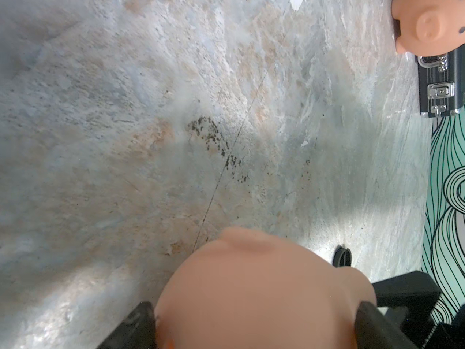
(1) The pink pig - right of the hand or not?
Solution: yes
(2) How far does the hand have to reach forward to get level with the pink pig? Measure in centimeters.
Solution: 29.9
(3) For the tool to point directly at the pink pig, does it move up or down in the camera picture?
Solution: up
